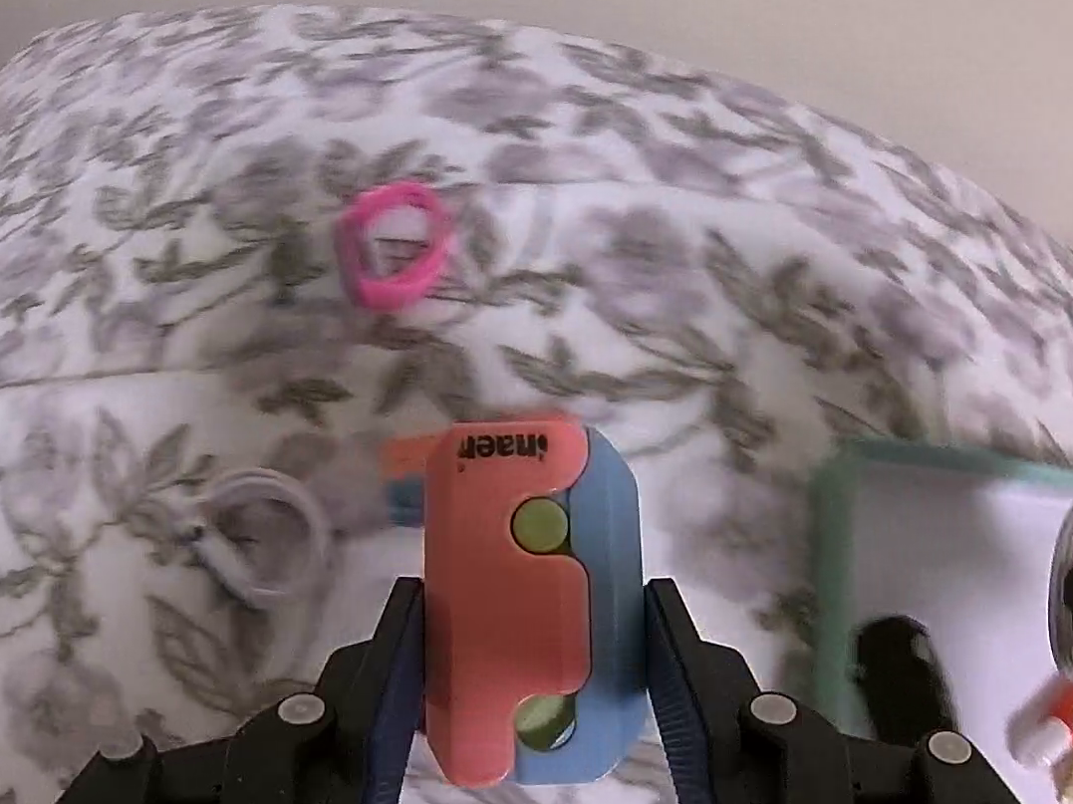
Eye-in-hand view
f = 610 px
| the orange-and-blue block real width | 4.0 centimetres |
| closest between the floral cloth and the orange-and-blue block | the orange-and-blue block |
